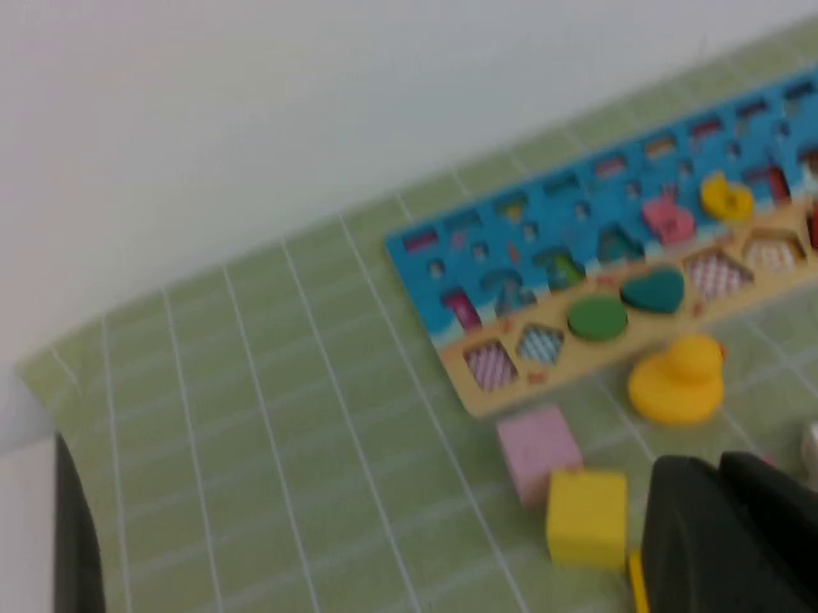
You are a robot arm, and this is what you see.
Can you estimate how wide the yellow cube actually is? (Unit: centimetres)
The yellow cube: about 3.6 cm.
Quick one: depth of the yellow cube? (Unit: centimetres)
Roughly 36.0 cm.
